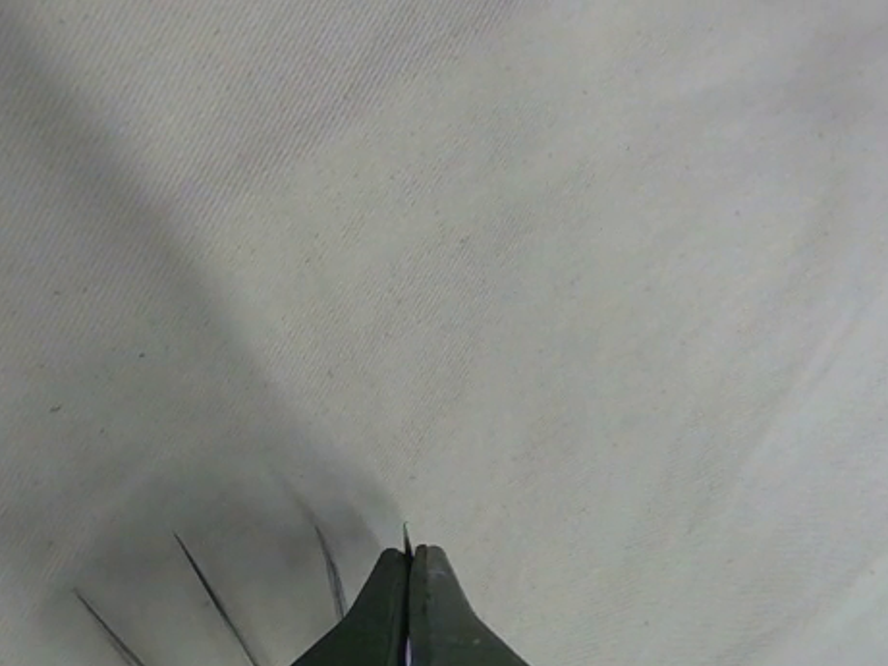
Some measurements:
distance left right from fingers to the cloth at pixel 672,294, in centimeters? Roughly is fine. Laterally, the cloth at pixel 672,294 lies away from the gripper tips by 5 cm right.
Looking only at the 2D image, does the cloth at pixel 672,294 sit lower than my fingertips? No.
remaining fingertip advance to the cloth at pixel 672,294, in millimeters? Only counting the approach direction, the cloth at pixel 672,294 is forward of the fingertip plane by 52 mm.
